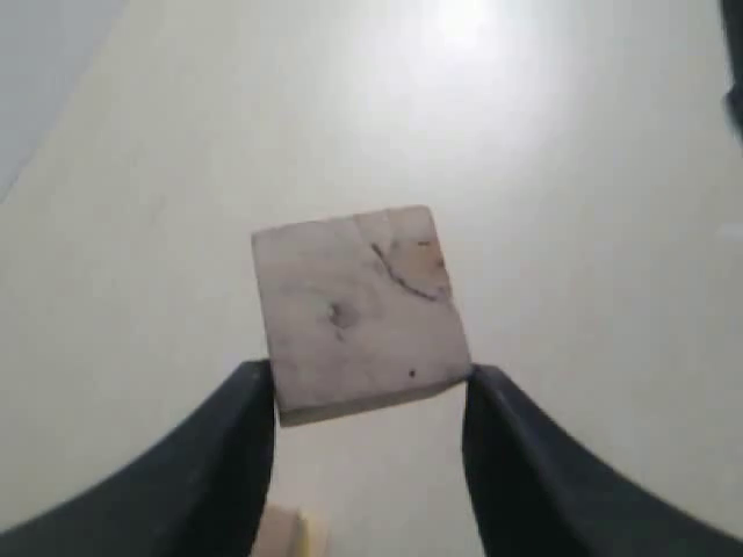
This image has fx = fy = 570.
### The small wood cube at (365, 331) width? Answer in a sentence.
The breadth of the small wood cube at (365, 331) is about 0.038 metres.

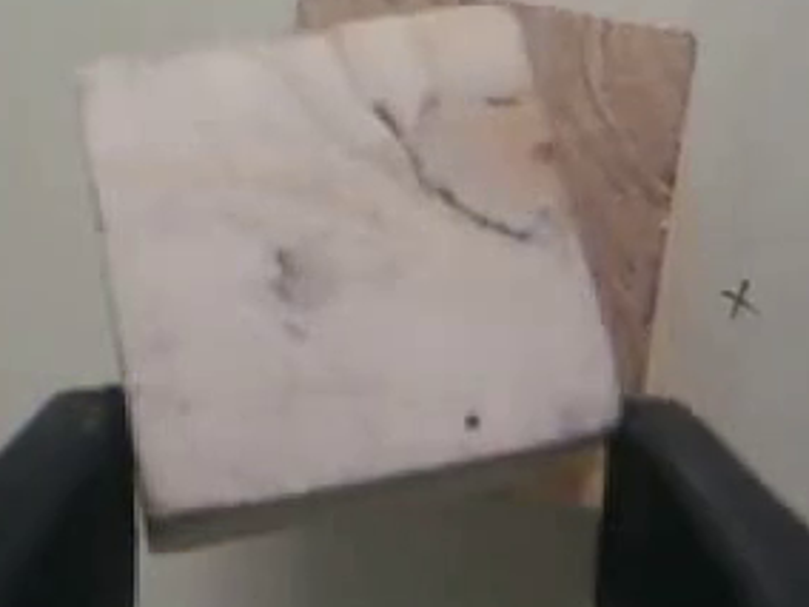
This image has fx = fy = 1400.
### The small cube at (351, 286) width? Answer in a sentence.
The breadth of the small cube at (351, 286) is about 0.039 metres.

